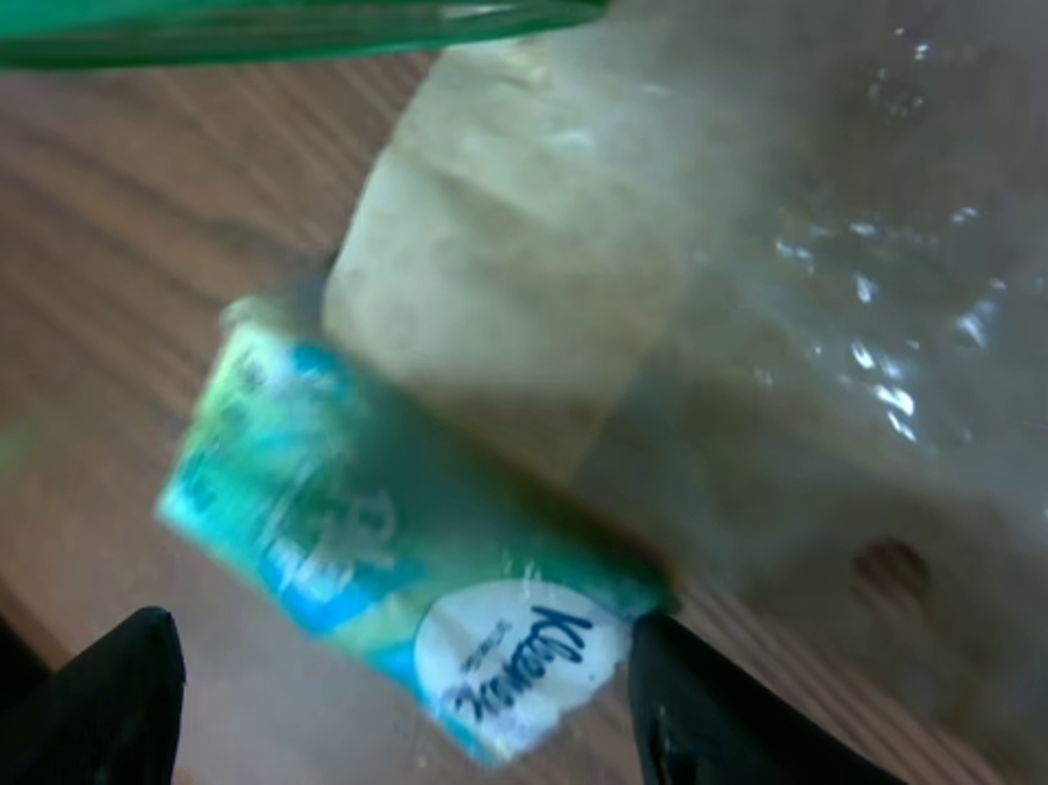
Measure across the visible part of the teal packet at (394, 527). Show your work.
True size ≈ 3.9 cm
Endpoints: (309, 631), (467, 439)
Size in pixels = sqrt((467 - 309)^2 + (631 - 439)^2) = 249 px
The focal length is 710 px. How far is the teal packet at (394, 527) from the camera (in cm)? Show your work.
Depth = focal length * true size / size in pixels = 710 * 3.9 / 249 = 11.1 cm
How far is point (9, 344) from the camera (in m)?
0.184
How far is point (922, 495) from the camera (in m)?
0.094
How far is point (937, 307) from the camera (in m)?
0.085
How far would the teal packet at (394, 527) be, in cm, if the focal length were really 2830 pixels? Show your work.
Depth = focal length * true size / size in pixels = 2830 * 3.9 / 249 = 44.3 cm
